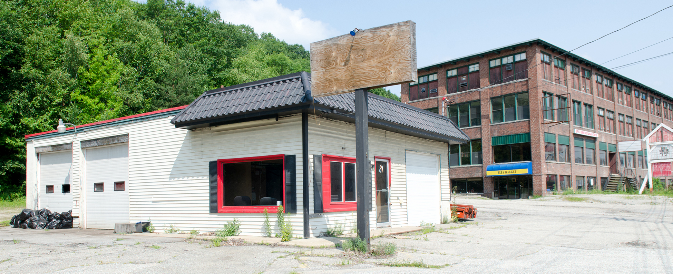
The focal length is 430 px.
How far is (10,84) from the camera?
31.0m

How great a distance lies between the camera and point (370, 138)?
12367 mm

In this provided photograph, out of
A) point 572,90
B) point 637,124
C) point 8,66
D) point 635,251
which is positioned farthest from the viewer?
point 637,124

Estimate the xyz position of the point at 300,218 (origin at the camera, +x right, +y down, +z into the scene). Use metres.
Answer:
(-0.86, 1.94, 10.14)

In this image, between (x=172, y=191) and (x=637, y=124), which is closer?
(x=172, y=191)

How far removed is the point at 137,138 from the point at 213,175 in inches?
145

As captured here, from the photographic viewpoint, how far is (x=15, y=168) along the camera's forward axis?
3062 cm

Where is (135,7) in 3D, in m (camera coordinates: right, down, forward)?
(-22.42, -14.46, 47.78)

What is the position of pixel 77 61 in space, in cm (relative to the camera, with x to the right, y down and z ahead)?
(-1946, -566, 3219)

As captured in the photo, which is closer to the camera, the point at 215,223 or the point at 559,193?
the point at 215,223

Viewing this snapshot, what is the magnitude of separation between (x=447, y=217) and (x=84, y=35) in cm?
3364

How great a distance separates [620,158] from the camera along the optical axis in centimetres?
4325

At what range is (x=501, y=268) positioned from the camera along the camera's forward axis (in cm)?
676

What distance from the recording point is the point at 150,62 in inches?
1551

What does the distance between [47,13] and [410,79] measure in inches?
1472

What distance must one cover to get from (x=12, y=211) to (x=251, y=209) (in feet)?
64.4

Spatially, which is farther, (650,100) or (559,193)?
(650,100)

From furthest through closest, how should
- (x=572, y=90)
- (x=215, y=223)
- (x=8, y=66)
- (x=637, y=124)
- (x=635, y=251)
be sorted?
(x=637, y=124) > (x=572, y=90) > (x=8, y=66) > (x=215, y=223) > (x=635, y=251)

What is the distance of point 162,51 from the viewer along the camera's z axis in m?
40.3

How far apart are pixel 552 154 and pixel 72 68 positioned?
37.9 metres

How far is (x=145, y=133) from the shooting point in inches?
517

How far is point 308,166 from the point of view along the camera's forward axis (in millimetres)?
10203

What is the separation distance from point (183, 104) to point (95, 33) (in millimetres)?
8985
